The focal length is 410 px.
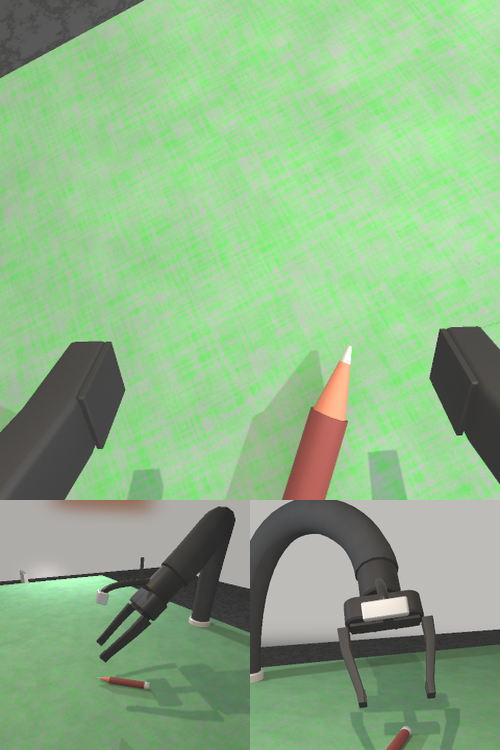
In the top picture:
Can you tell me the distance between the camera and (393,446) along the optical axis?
0.186 m

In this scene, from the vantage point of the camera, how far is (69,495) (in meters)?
0.211

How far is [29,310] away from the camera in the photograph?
0.245 metres

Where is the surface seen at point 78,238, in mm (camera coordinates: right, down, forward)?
(-103, -7, 251)

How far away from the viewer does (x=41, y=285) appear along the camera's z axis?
0.247m

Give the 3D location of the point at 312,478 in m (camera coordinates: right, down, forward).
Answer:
(0.027, 0.098, 0.174)

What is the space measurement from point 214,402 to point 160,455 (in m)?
0.037

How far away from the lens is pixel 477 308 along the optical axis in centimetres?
19.4

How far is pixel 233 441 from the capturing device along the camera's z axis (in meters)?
0.201

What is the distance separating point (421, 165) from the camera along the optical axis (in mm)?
218

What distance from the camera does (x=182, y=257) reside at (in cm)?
23.4

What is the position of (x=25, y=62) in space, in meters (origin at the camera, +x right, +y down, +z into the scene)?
(-0.710, -0.597, 1.327)

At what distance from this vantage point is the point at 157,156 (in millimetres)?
255
